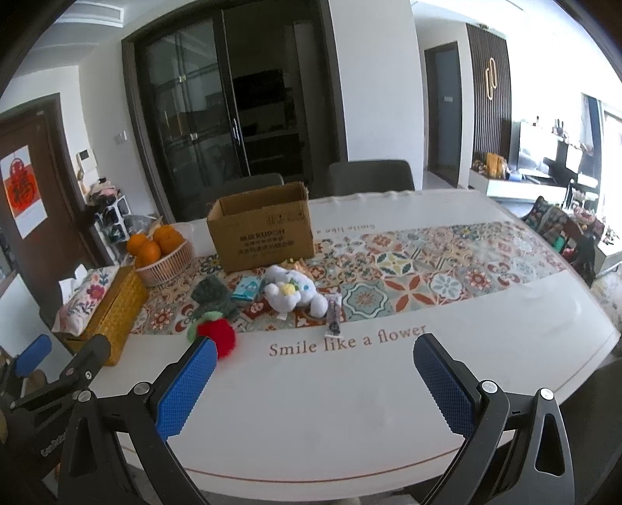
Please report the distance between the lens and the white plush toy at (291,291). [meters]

around 0.418 m

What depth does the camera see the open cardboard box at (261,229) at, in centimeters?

around 51.4 cm

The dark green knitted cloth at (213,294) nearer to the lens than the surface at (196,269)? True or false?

true

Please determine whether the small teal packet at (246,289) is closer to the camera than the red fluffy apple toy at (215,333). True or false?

false

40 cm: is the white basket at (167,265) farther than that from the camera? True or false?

true

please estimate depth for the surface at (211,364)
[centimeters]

around 10.4 cm

